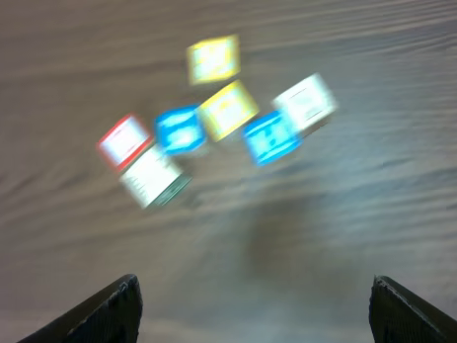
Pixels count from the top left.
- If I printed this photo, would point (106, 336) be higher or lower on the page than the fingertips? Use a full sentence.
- In the photo, point (106, 336) appears lower than the fingertips.
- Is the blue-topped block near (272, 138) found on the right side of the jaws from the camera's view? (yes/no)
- yes
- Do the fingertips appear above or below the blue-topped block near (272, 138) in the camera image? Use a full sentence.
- The fingertips appear below the blue-topped block near (272, 138) in the camera image.
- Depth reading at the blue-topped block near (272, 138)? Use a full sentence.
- The distance between the lens and the blue-topped block near (272, 138) is 216mm.
